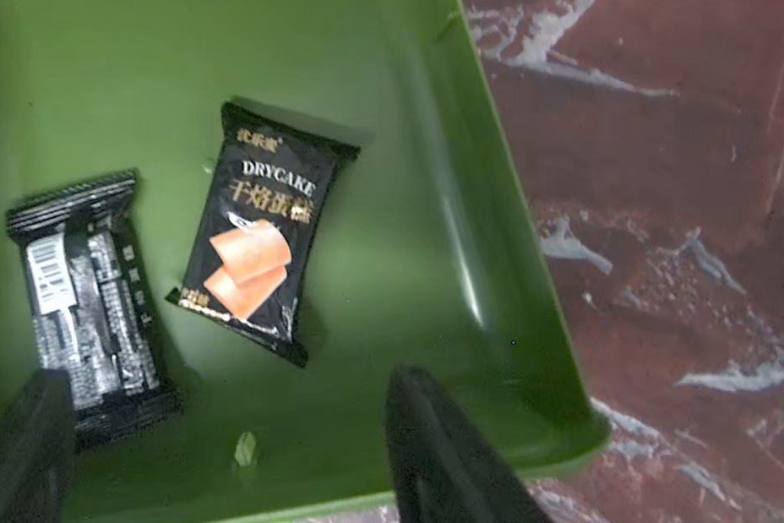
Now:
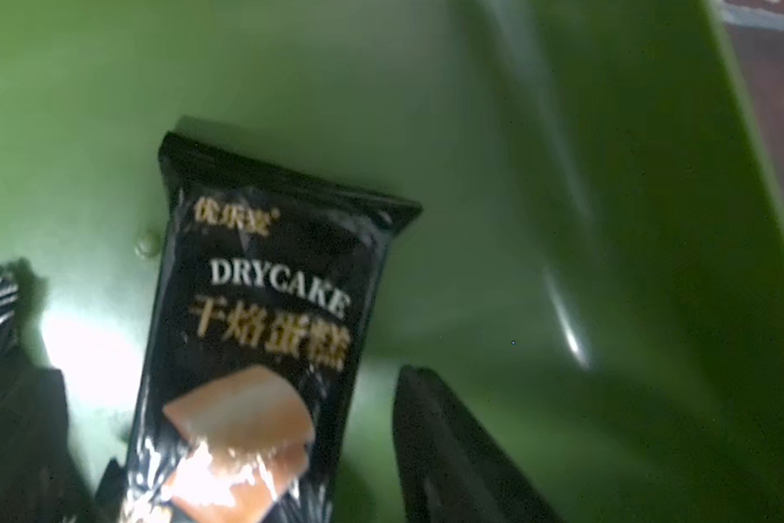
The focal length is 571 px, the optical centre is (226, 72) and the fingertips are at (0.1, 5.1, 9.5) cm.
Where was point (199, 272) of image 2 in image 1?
[237, 167]
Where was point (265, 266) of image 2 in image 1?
[272, 167]
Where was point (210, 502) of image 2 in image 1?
[231, 293]
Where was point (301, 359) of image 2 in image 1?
[287, 218]
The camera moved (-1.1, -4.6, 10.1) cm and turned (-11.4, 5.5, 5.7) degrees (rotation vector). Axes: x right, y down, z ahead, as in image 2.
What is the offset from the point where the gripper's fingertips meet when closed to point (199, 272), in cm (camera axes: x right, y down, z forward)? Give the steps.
In image 1: (237, 167)
Lens distortion: small
With the camera's turn undone = (237, 167) rotated by (11.4, -5.5, -5.7) degrees = (186, 54)
Disparity in y = 54 - 272 = -218 px
Pixels from centre = 54 - 72 = -18 px
Depth = (focal length * move down - pixels from centre * move ahead) / disparity = (571 * (-4.6) - (-18) * 10.1) / (-218) = (-2626.6 - (-181.8)) / (-218) = -2444.8 / (-218) = 11.2 cm
Right of the camera: about -0.5 cm
Down from the camera: about 3.7 cm
Offset = (right, down, depth) - fingertips = (-0.5, 3.7, 11.2) - (0.1, 5.1, 9.5) = (-0.6, -1.4, 1.7) cm
Between the fingers? no
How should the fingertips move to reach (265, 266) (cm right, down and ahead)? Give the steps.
In image 1: (272, 167)
Lens distortion: small
With the camera's turn undone = (272, 167) rotated by (11.4, -5.5, -5.7) degrees = (220, 50)
Disparity in y = 50 - 266 = -216 px
Pixels from centre = 50 - 72 = -22 px
Depth = (focal length * move down - pixels from centre * move ahead) / disparity = (571 * (-4.6) - (-22) * 10.1) / (-216) = (-2626.6 - (-222.2)) / (-216) = -2404.4 / (-216) = 11.1 cm
Right of the camera: about 0.8 cm
Down from the camera: about 3.6 cm
Offset = (right, down, depth) - fingertips = (0.8, 3.6, 11.1) - (0.1, 5.1, 9.5) = (0.7, -1.5, 1.6) cm
Between the fingers? no
